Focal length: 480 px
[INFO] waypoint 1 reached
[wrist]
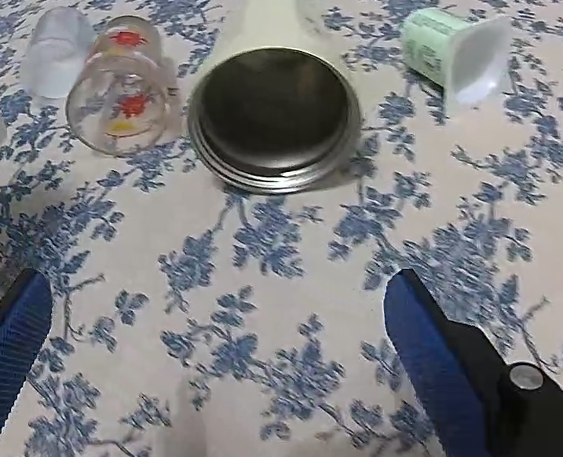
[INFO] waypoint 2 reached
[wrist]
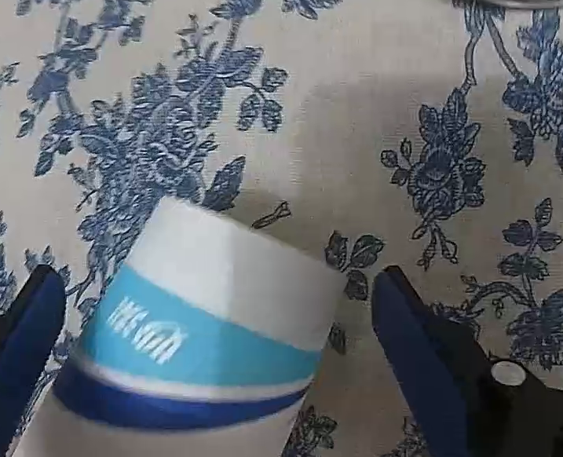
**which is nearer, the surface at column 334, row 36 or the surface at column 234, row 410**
The surface at column 234, row 410 is the nearer one.

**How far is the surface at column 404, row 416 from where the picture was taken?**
0.133 metres from the camera.

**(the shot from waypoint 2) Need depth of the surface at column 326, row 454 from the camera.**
The camera is 0.137 metres from the surface at column 326, row 454.

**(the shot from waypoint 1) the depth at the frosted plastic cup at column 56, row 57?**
Somewhere near 0.337 metres.

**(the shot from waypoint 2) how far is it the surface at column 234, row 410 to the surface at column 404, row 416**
~0.063 metres

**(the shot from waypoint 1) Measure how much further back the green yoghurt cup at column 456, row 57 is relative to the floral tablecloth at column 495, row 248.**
By about 0.038 metres.

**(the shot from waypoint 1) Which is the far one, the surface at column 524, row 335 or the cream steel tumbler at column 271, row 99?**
That's the cream steel tumbler at column 271, row 99.

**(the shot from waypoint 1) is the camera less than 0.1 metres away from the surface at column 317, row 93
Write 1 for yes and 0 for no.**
0

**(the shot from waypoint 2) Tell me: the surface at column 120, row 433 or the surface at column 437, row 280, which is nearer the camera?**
The surface at column 120, row 433 is nearer.

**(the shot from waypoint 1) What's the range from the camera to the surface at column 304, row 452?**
0.186 metres from the camera.

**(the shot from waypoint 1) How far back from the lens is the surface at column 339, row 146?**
I'd estimate 0.262 metres.

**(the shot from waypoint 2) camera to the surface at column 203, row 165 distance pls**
I'd estimate 0.153 metres.

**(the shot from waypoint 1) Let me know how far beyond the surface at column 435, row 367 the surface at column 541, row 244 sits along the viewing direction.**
That's about 0.141 metres.

